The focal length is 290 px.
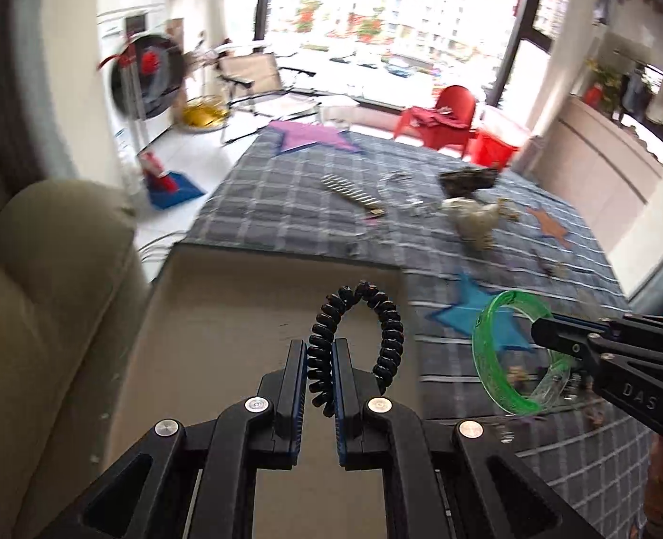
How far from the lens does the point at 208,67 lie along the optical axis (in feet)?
4.708

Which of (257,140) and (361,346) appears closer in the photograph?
(361,346)

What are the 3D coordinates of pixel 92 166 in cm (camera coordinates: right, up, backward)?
(-78.8, 34.6, -69.0)

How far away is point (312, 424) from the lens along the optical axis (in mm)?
186

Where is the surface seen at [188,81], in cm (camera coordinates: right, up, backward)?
(-93.0, 125.0, -148.3)

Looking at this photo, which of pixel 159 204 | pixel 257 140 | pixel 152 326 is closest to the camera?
pixel 152 326

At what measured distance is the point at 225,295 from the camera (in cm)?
24.1

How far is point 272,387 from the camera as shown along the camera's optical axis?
0.085 m

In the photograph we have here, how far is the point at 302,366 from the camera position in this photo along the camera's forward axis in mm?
98

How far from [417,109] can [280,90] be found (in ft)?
2.675

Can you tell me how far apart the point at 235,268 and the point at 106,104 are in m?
1.002

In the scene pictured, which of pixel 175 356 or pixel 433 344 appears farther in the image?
pixel 433 344

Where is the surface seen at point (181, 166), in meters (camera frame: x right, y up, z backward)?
(-0.772, 0.538, -1.319)

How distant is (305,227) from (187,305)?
0.498 ft

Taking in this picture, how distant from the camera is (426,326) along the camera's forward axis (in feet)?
0.855

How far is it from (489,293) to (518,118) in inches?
84.44

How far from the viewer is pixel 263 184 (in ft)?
1.193

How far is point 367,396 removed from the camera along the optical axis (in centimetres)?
8.2

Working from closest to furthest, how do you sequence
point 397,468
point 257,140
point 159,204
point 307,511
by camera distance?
point 397,468, point 307,511, point 257,140, point 159,204

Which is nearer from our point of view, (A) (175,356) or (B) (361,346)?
(A) (175,356)

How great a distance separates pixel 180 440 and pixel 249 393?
0.473 ft

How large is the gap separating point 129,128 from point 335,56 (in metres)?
1.403

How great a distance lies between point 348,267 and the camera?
0.254 meters
